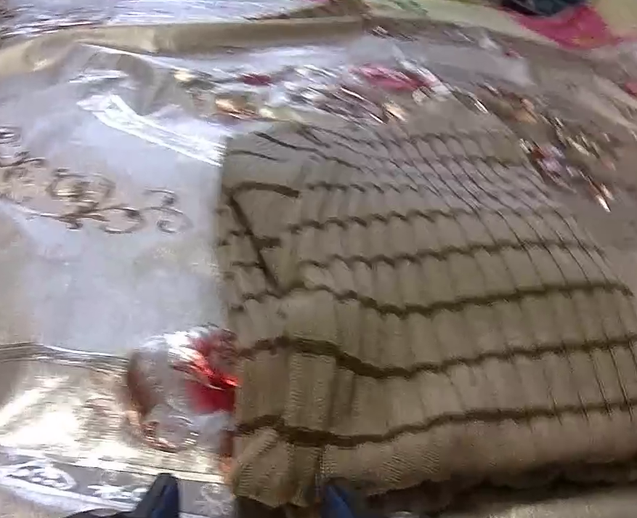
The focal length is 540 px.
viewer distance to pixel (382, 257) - 9 in
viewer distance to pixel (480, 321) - 8 in
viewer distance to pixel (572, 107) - 25 in
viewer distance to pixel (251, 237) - 10 in
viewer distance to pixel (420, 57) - 27 in
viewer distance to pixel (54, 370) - 7 in
